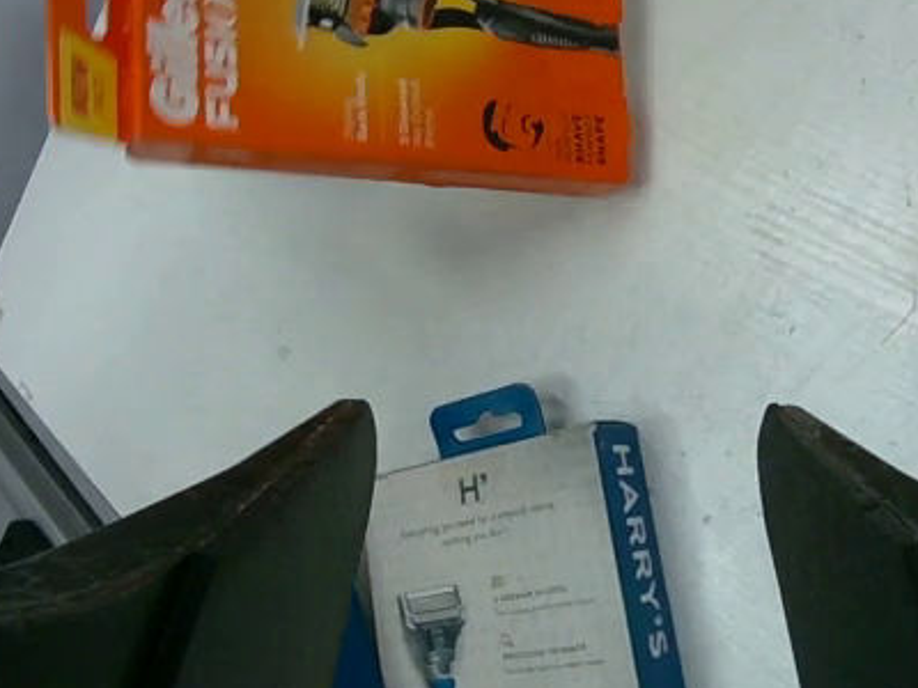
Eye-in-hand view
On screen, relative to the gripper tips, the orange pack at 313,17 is higher.
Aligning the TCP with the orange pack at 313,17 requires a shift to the left.
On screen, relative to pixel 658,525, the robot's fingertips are higher.
